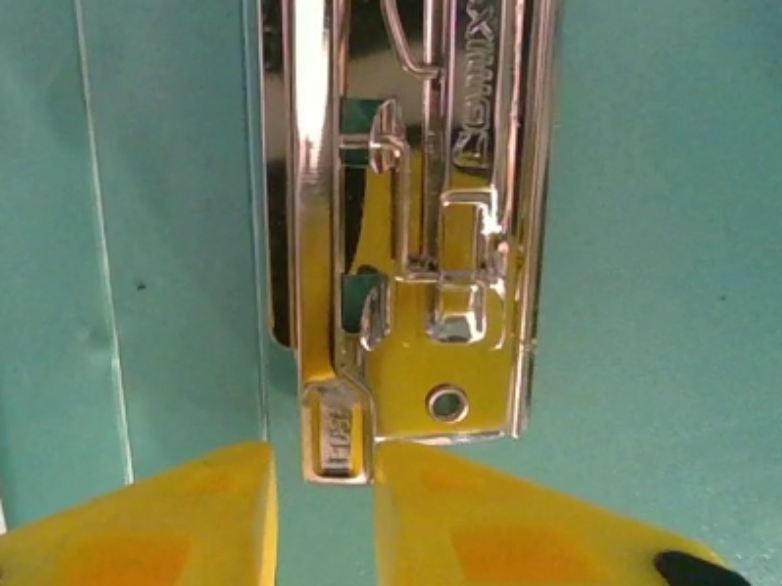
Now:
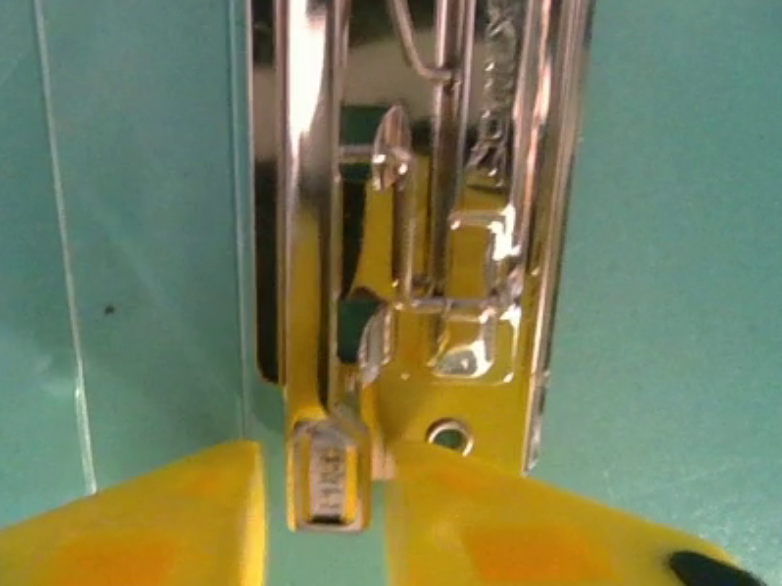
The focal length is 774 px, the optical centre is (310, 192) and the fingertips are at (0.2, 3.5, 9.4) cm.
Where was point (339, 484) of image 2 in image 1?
[346, 439]
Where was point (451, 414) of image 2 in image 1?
[449, 379]
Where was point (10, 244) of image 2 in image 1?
[55, 227]
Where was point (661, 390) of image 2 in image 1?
[642, 358]
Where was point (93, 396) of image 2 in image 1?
[127, 365]
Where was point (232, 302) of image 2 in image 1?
[249, 280]
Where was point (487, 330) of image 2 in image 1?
[478, 300]
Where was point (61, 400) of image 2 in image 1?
[100, 369]
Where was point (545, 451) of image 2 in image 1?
[536, 414]
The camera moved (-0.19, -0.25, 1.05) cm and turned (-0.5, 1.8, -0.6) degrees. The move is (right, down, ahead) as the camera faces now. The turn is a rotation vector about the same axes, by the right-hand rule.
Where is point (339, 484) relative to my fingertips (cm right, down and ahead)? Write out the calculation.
In image 1: (346, 439)
Lens distortion: small
Corrected for the turn = (346, 439) rotated by (0.5, -1.8, 0.6) degrees = (319, 432)
Disparity in y = 432 − 484 = -52 px
Pixels from centre = 432 − 192 = 240 px
Depth = (focal length × move down − pixels from centre × move ahead) / disparity = (774 × (-0.25) − 240 × 1.05) / (-52) = (-193.5 − 252) / (-52) = -445.5 / (-52) = 8.6 cm
Right of the camera = (x − centre x) × depth / focal length = (339 − 310) × 8.6 / 774 = 0.3 cm
Down from the camera = (y − centre y) × depth / focal length = (484 − 192) × 8.6 / 774 = 3.2 cm
Offset = (right, down, depth) − fingertips = (0.3, 3.2, 8.6) − (0.2, 3.5, 9.4) = (0.1, -0.3, -0.8) cm
Would the fingertips close on that exact spot? yes
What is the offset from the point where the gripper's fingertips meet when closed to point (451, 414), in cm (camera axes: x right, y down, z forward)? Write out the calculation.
In image 1: (449, 379)
Lens distortion: small
Corrected for the turn = (449, 379) rotated by (0.5, -1.8, 0.6) degrees = (422, 372)
Disparity in y = 372 − 414 = -42 px
Pixels from centre = 372 − 192 = 180 px
Depth = (focal length × move down − pixels from centre × move ahead) / disparity = (774 × (-0.25) − 180 × 1.05) / (-42) = (-193.5 − 189) / (-42) = -382.5 / (-42) = 9.1 cm
Right of the camera = (x − centre x) × depth / focal length = (451 − 310) × 9.1 / 774 = 1.7 cm
Down from the camera = (y − centre y) × depth / focal length = (414 − 192) × 9.1 / 774 = 2.6 cm
Offset = (right, down, depth) − fingertips = (1.7, 2.6, 9.1) − (0.2, 3.5, 9.4) = (1.5, -0.9, -0.3) cm
Would the fingertips close on that exact spot? yes
